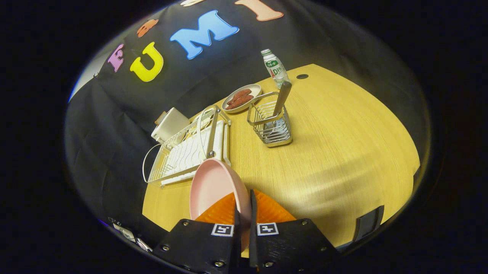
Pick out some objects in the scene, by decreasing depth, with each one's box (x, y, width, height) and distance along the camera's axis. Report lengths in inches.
- white toaster: [151, 107, 39, 36], 23.3 in
- white plate: [222, 84, 40, 29], 20.6 in
- reddish-brown food: [226, 95, 28, 15], 19.7 in
- white dish rack: [142, 105, 89, 83], 19.6 in
- white plastic bottle: [261, 49, 29, 40], 13.8 in
- utensil with dark handle: [273, 81, 19, 35], 6.0 in

